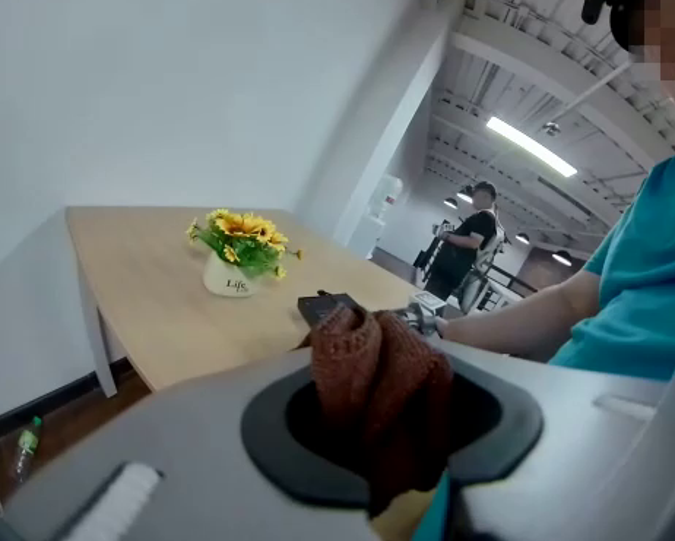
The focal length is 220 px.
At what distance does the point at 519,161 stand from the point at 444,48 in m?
2.561

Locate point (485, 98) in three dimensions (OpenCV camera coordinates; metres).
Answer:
(1.874, -2.206, 1.911)

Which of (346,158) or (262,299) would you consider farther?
(346,158)

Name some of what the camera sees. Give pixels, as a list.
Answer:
- cloth (374,367)

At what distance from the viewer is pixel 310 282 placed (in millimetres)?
678

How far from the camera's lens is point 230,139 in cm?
67.2

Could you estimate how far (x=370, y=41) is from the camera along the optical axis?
814mm

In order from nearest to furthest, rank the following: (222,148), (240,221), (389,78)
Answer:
1. (240,221)
2. (222,148)
3. (389,78)

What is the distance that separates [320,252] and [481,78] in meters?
2.797

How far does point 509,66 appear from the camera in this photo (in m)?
0.964

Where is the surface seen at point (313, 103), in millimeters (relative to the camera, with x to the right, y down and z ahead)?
(-142, -781, 872)

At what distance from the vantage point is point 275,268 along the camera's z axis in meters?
0.476

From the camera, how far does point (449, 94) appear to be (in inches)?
90.32

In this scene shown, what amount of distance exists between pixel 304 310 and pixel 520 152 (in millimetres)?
4108

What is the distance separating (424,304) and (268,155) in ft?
2.864

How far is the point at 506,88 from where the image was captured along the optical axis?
1514mm

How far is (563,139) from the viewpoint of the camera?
1596mm

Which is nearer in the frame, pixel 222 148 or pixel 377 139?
pixel 222 148
